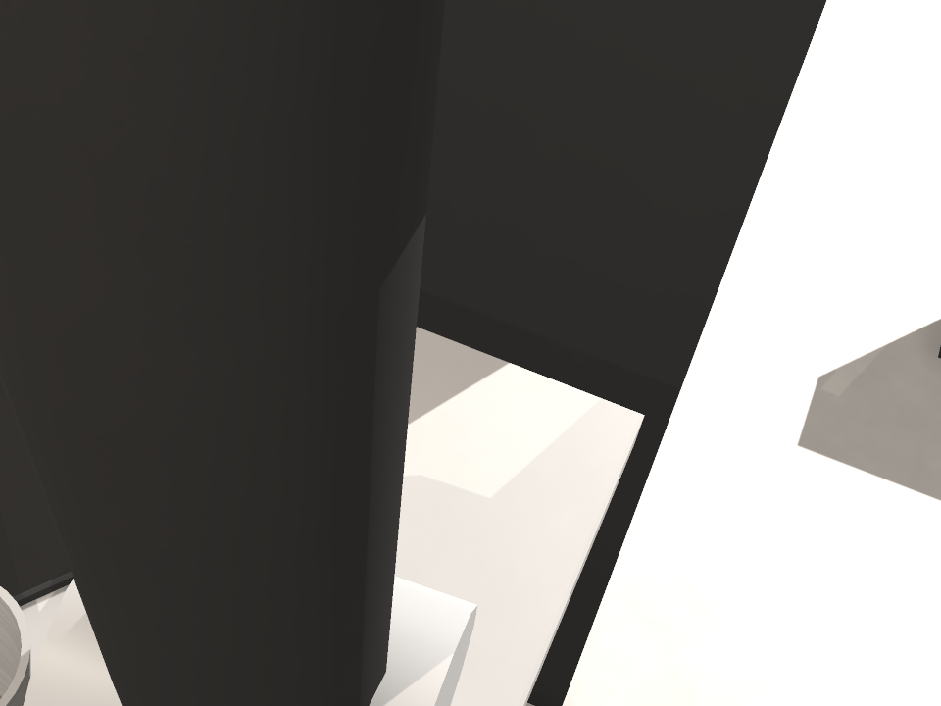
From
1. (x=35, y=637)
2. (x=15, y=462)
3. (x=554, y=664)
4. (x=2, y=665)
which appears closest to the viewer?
(x=2, y=665)

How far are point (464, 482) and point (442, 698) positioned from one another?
0.26 m

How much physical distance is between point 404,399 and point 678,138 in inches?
22.89

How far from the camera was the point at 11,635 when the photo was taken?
1.664 ft

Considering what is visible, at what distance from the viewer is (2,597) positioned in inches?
19.57

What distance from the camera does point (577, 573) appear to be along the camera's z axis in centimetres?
67.3

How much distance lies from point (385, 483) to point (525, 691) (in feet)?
1.17

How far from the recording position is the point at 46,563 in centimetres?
62.9

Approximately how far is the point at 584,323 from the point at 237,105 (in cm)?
79.9

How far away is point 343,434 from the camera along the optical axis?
25.5cm

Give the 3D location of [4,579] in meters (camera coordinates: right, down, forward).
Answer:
(-0.205, 0.099, 0.621)

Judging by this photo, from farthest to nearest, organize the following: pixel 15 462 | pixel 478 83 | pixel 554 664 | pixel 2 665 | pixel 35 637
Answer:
pixel 554 664 → pixel 478 83 → pixel 15 462 → pixel 35 637 → pixel 2 665

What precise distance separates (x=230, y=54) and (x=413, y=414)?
56.2 cm

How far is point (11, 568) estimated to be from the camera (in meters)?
0.62

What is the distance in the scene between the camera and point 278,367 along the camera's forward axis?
0.22 metres

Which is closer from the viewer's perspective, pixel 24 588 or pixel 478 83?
pixel 24 588

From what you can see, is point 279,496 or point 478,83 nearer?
point 279,496

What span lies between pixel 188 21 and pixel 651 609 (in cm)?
131.8

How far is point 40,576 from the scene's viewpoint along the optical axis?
624 millimetres

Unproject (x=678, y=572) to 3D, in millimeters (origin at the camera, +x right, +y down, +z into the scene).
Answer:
(215, 226, 1458)

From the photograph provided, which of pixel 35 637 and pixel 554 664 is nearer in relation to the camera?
pixel 35 637

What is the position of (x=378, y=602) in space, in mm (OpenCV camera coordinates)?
(-23, 62, 349)

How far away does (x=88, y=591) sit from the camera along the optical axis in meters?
0.31
